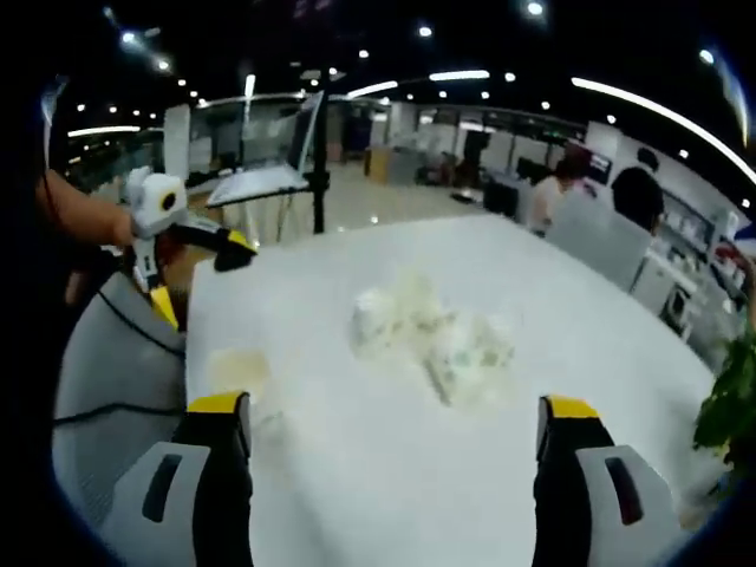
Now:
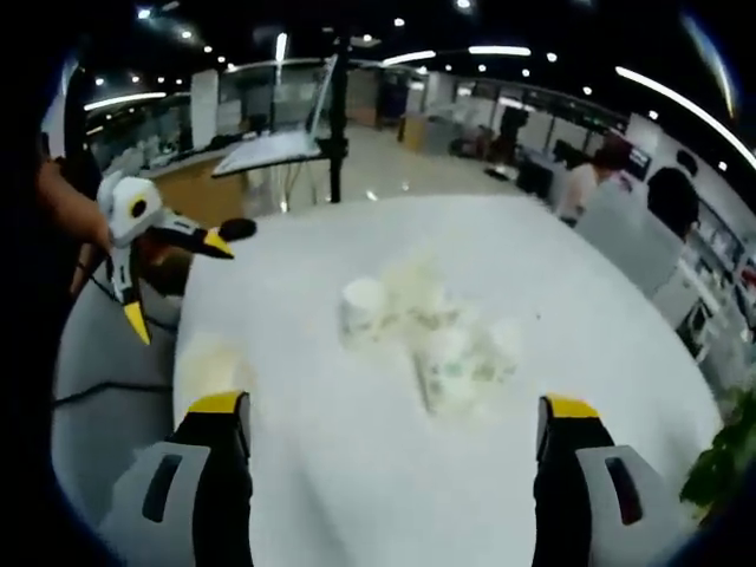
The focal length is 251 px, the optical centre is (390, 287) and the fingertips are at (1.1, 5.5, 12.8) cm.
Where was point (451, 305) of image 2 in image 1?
[449, 309]
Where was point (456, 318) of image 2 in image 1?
[454, 320]
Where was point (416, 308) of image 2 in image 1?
[418, 315]
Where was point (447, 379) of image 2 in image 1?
[457, 368]
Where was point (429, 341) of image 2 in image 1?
[435, 338]
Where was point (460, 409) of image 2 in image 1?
[470, 394]
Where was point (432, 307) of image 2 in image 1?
[433, 312]
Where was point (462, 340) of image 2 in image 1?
[465, 334]
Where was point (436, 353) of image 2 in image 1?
[444, 346]
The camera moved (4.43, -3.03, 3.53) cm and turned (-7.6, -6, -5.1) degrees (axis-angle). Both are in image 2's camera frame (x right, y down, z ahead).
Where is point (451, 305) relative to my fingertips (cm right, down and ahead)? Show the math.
Match in image 1: (449, 309)
Lens distortion: small
With the camera's turn undone = (449, 309) rotated by (7.6, 6, 5.1) degrees = (476, 282)
Parallax in x = 476 - 451 = 25 px
Pixels from centre = 476 - 390 = 86 px
Depth = (focal length * move right - pixels from centre * move ahead) / parallax = (251 * 4.43 - 86 * 3.53) / 25 = (1111.93 - 303.58) / 25 = 808.35 / 25 = 32.3 cm
Right of the camera ≈ 8.0 cm
Down from the camera ≈ 2.4 cm
Offset = (right, down, depth) - fingertips = (8.0, 2.4, 32.3) - (1.1, 5.5, 12.8) = (6.9, -3.1, 19.5) cm
Would the fingertips close on that exact spot? no
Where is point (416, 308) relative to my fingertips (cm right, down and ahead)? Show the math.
Match in image 1: (418, 315)
Lens distortion: small
With the camera's turn undone = (418, 315) rotated by (7.6, 6, 5.1) degrees = (444, 285)
Parallax in x = 444 - 416 = 28 px
Pixels from centre = 444 - 390 = 54 px
Depth = (focal length * move right - pixels from centre * move ahead) / parallax = (251 * 4.43 - 54 * 3.53) / 28 = (1111.93 - 190.62) / 28 = 921.31 / 28 = 32.9 cm
Right of the camera = (x - centre x) * depth / focal length = (416 - 390) * 32.9 / 251 = 3.4 cm
Down from the camera = (y - centre y) * depth / focal length = (308 - 287) * 32.9 / 251 = 2.8 cm
Offset = (right, down, depth) - fingertips = (3.4, 2.8, 32.9) - (1.1, 5.5, 12.8) = (2.3, -2.7, 20.1) cm
Would the fingertips close on that exact spot? no
